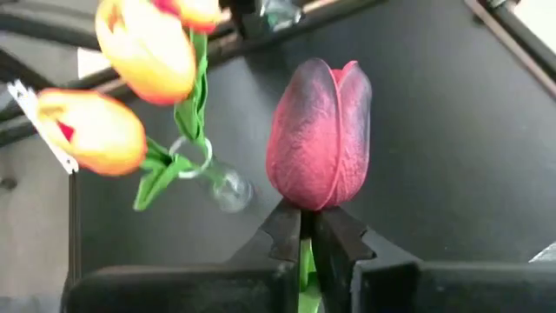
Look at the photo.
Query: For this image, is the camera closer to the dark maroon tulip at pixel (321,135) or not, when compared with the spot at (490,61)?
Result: Yes
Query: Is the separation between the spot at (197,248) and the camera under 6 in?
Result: No
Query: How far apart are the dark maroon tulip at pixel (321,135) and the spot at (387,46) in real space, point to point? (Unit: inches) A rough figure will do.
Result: 18 in
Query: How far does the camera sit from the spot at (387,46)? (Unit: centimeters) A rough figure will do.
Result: 47 cm
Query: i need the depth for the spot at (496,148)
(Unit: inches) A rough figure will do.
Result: 15 in
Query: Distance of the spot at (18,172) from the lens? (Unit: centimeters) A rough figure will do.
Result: 50 cm
